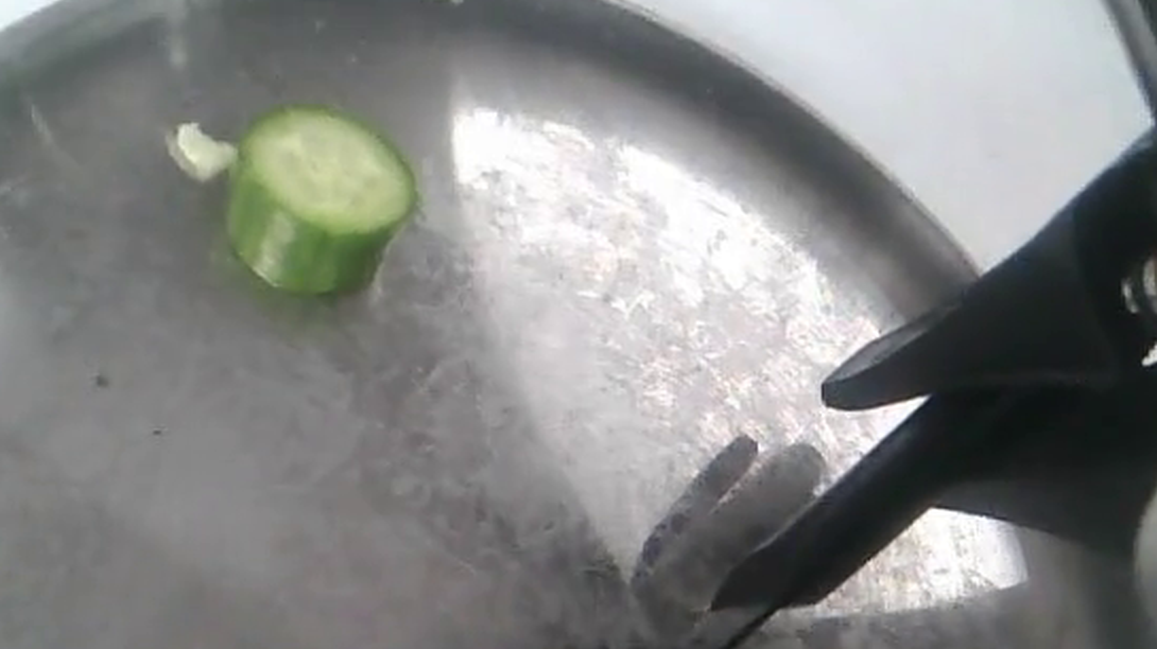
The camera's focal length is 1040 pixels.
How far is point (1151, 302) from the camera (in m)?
0.138
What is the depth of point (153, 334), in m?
0.164
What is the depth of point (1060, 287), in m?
0.148
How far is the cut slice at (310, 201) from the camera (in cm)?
17.7
